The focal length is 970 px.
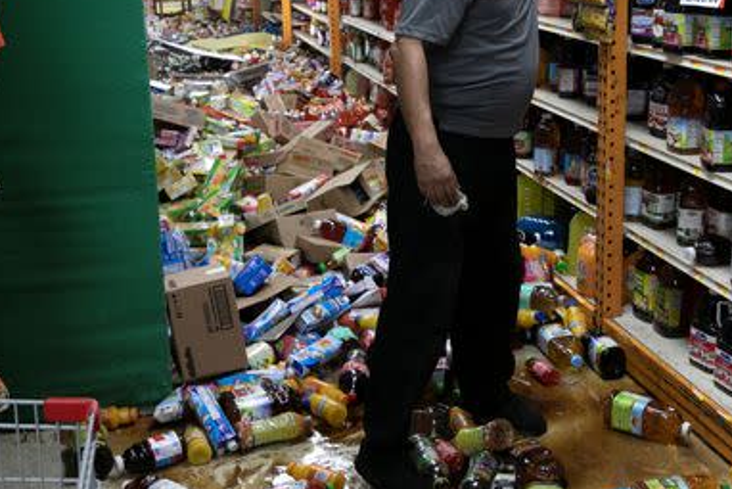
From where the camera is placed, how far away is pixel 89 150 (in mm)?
3546

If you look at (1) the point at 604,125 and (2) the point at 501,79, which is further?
(1) the point at 604,125

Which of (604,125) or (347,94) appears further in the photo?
(347,94)

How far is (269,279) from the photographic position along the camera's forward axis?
471 centimetres

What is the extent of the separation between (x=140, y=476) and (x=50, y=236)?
913 millimetres

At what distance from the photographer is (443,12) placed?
2824mm

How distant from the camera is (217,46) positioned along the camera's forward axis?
11.7 meters

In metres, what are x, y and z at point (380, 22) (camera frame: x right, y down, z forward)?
(0.13, -2.02, 8.63)

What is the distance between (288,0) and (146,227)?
32.1 feet

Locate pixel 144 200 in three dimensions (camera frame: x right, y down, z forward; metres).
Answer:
(-0.82, -0.17, 3.66)

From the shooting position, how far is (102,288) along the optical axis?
3710mm

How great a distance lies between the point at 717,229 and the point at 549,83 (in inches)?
63.7

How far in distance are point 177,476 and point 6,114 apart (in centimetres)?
140

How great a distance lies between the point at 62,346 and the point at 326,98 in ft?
19.0

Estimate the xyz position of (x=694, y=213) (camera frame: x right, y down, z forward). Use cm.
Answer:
(128, -12, 369)

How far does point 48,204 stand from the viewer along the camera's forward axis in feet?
11.7

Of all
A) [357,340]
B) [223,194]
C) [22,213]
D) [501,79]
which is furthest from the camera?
[223,194]

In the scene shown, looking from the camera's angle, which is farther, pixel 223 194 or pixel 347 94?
pixel 347 94

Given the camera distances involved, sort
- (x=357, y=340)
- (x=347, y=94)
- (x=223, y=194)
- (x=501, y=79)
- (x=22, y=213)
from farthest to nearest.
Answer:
1. (x=347, y=94)
2. (x=223, y=194)
3. (x=357, y=340)
4. (x=22, y=213)
5. (x=501, y=79)

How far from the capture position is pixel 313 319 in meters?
4.44

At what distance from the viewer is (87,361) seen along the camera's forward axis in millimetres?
3790

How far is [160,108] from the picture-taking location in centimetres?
615

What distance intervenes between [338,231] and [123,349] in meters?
1.79
